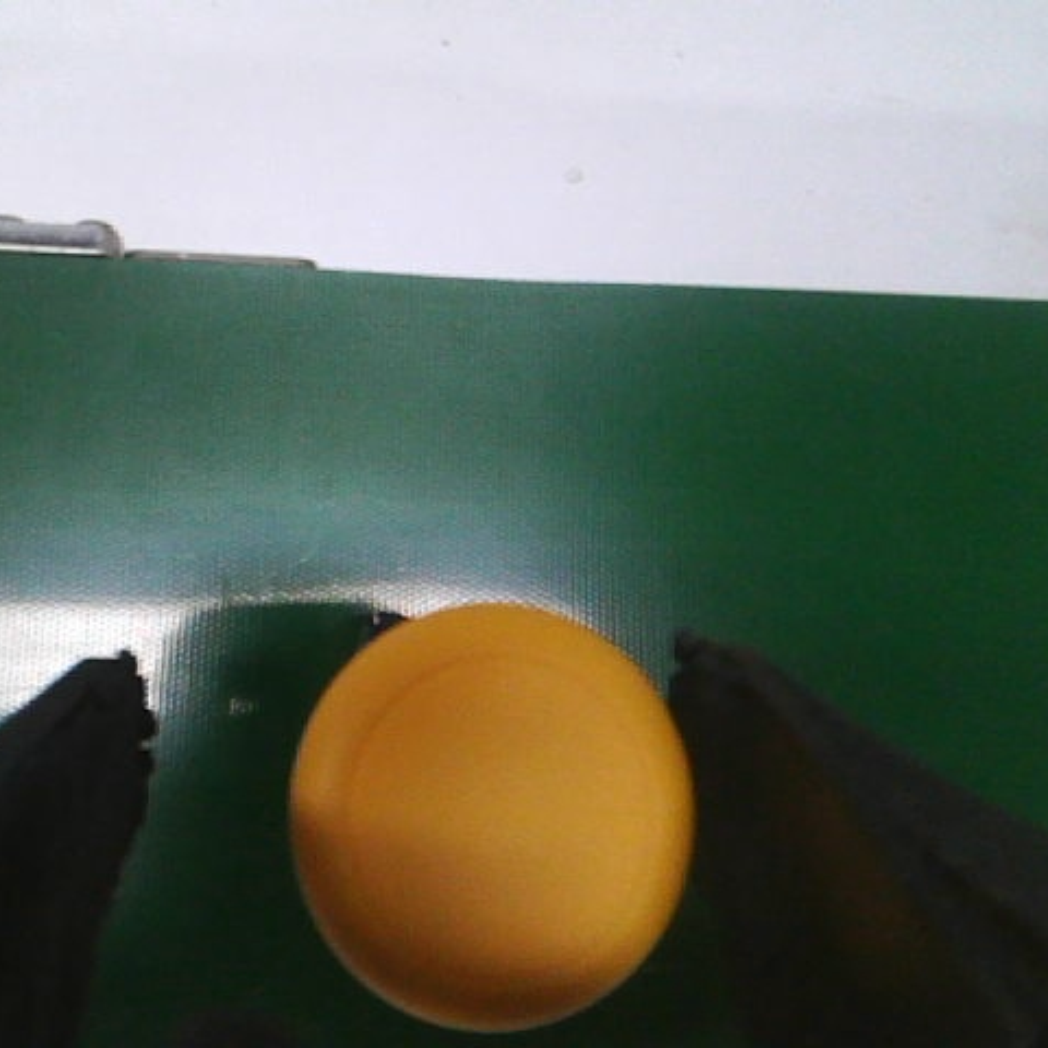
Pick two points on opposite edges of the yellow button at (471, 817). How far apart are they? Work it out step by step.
Actual size ~ 3.8 cm
Edge pixels: (291, 817), (693, 817)
Apparent size = 693 - 291 = 402 px
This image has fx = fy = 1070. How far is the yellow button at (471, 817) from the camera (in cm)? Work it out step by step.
Depth = focal length * actual size / apparent size = 1070 * 3.8 / 402 = 10.1 cm
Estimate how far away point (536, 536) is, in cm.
18.1
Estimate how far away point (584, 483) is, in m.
0.183
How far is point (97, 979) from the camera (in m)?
0.164
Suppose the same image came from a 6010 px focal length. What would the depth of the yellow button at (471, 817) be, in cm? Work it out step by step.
Depth = focal length * actual size / apparent size = 6010 * 3.8 / 402 = 56.8 cm
